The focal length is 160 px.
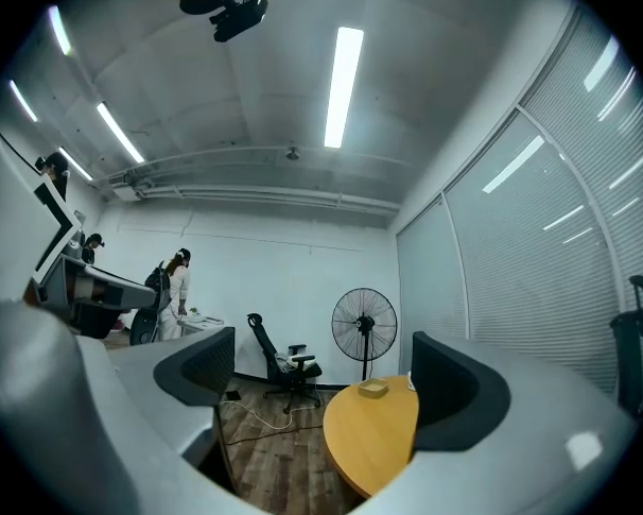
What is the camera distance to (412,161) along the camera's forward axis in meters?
1.77

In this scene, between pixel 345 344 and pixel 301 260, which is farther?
pixel 301 260

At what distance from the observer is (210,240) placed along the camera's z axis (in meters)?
2.34

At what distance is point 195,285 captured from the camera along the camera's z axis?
6.918 feet

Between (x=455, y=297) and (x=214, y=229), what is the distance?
3.30 m

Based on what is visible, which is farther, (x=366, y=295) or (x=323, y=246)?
(x=323, y=246)

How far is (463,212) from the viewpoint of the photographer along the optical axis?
3.584ft

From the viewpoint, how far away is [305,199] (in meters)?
2.24

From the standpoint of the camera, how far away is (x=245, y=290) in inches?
85.03

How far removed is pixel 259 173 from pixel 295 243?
1461 mm

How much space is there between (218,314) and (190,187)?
2.02 m

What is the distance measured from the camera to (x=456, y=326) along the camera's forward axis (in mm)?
1043

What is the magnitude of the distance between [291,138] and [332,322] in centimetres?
266.6

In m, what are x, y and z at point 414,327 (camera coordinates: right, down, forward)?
(1.078, 0.818, 1.628)

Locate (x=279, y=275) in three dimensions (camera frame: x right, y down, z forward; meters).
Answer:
(-0.603, 0.260, 2.267)

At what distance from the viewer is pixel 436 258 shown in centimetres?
142.5

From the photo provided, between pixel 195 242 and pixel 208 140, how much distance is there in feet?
5.79

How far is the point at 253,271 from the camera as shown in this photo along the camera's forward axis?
7.386ft

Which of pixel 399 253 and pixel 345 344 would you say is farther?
pixel 399 253

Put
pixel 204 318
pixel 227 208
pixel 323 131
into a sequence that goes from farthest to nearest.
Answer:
pixel 227 208 > pixel 323 131 > pixel 204 318

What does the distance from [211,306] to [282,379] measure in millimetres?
1467

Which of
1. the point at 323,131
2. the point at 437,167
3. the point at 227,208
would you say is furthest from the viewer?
the point at 227,208

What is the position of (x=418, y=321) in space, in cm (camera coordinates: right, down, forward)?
(109.0, 71.9, 157.5)
